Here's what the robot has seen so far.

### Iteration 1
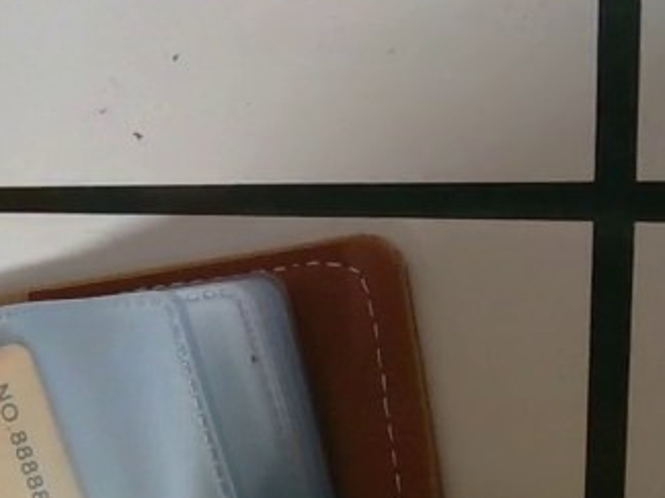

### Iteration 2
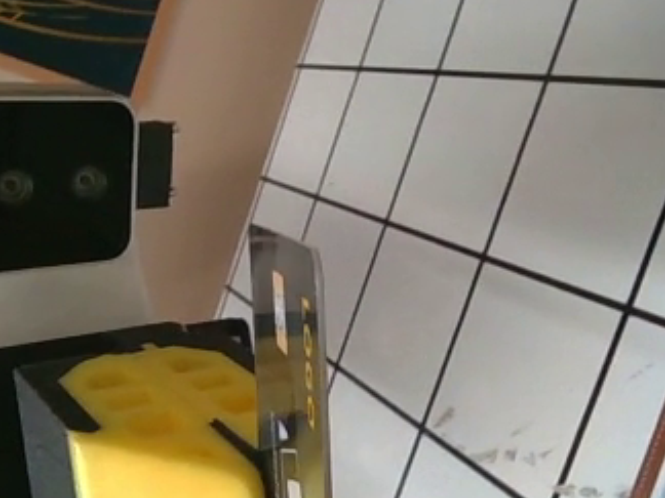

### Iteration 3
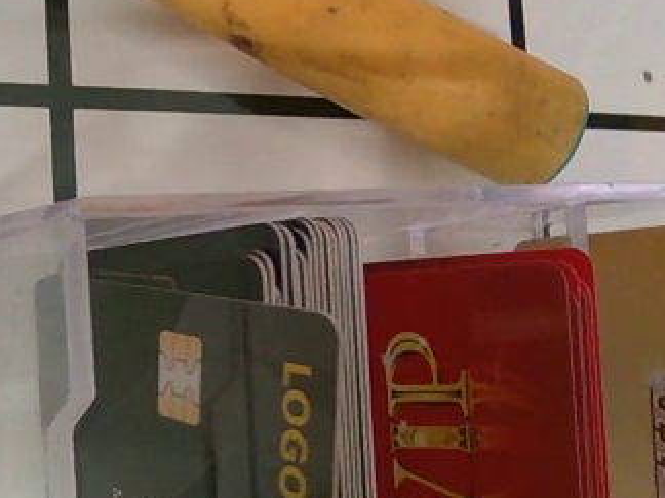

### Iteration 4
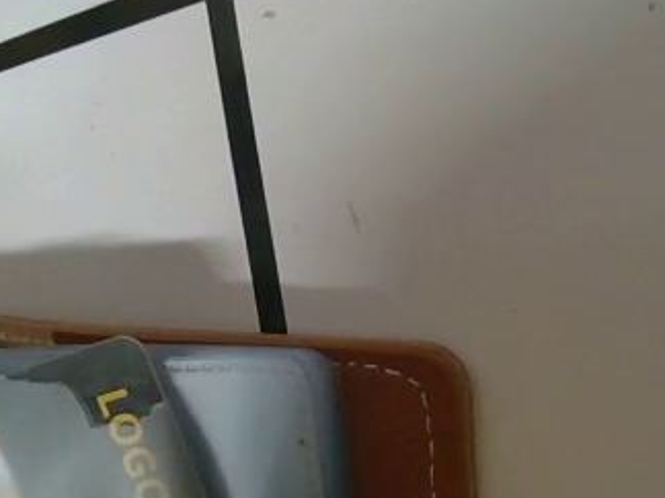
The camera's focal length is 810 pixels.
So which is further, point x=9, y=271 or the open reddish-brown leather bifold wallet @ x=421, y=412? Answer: point x=9, y=271
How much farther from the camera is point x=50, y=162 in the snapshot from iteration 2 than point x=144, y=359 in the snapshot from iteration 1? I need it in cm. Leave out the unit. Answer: 9.0
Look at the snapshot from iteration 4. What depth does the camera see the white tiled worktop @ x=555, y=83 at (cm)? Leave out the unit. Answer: 7.7
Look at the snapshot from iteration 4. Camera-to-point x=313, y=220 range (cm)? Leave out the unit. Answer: 9.2
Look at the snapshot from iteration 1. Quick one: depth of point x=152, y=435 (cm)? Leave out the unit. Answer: 9.9
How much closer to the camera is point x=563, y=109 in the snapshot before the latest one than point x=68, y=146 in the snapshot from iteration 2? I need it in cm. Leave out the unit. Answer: 3.5
